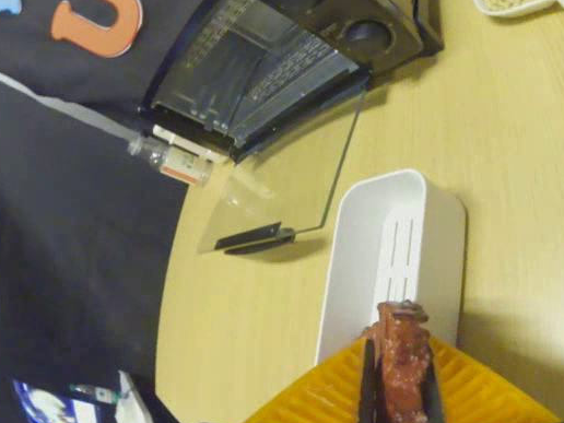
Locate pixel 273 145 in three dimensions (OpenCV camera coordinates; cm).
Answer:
(-1.4, -10.1, 47.7)

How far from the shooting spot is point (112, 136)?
0.860 metres

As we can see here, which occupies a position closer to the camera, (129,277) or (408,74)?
(408,74)

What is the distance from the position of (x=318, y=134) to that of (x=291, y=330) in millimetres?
237

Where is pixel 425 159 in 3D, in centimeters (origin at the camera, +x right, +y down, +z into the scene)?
(10.2, -4.4, 23.7)

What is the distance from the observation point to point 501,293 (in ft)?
0.478

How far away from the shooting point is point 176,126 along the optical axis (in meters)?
0.460

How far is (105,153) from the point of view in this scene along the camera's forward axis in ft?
2.845

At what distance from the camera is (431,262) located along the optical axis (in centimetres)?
15.5

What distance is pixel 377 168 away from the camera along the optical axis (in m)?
0.280

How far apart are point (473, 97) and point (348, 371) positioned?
226 millimetres

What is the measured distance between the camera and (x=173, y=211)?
0.953 meters

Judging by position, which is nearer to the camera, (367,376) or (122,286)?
(367,376)

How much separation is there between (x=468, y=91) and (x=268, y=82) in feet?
1.007

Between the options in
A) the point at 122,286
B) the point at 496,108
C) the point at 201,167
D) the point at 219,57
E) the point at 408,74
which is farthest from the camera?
the point at 122,286

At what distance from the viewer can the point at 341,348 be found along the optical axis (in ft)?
0.644

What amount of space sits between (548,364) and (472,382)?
2.36 inches

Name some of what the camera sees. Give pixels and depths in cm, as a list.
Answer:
- orange ridged mat [474,396]: 8.0 cm
- white bin [391,260]: 21.7 cm
